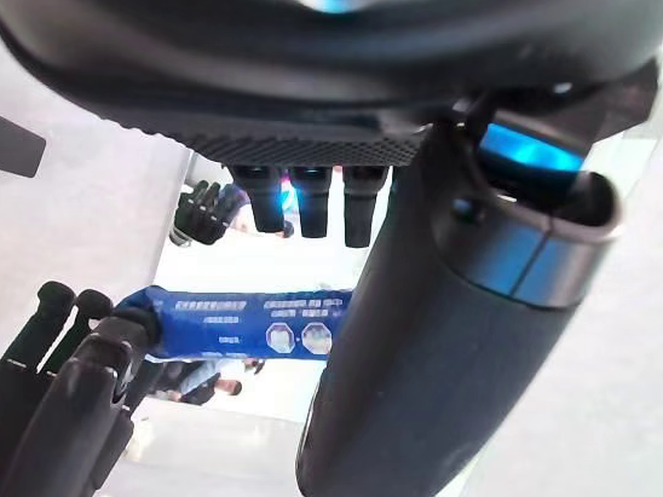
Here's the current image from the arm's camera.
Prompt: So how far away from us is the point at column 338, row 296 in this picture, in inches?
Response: 7.2 in

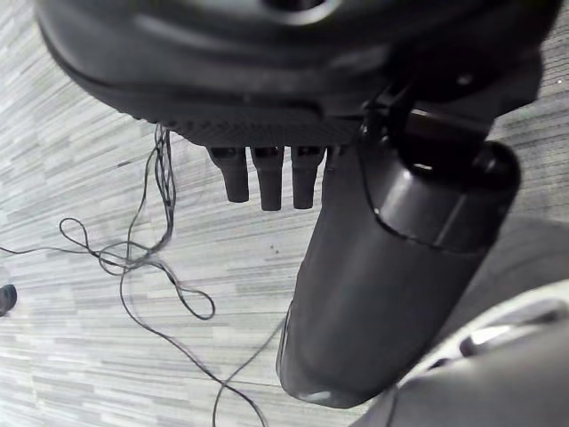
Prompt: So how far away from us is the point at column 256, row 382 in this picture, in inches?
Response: 28.1 in

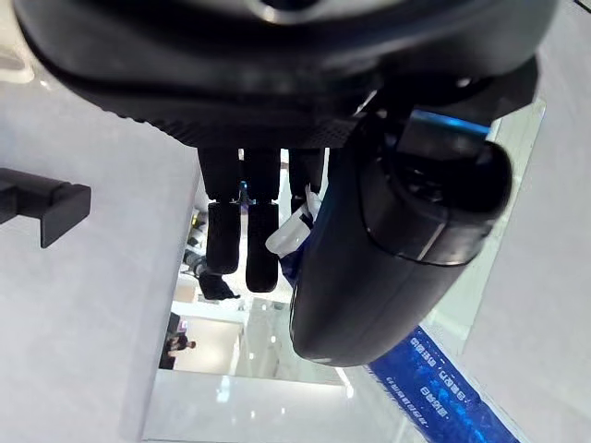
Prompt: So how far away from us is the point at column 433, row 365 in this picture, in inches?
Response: 4.2 in

